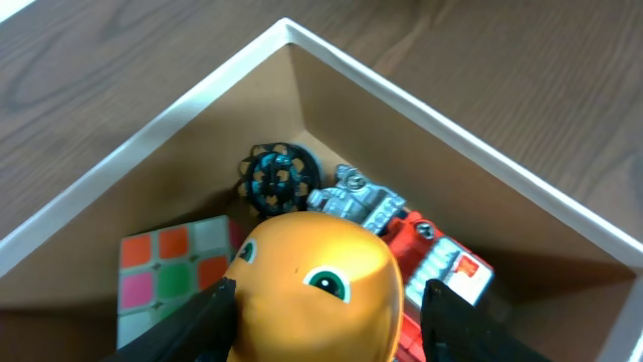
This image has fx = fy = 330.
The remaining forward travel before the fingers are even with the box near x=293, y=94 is 14.3 cm.
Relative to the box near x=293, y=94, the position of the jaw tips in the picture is lower.
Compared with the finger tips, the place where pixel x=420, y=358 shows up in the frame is lower.
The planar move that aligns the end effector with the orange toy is 0.2 cm left and 1.1 cm up.
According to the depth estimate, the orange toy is 8.9 cm from the camera.
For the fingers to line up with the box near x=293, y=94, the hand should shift 1.9 cm left.
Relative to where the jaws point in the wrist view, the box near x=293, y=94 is 3.1 cm up.
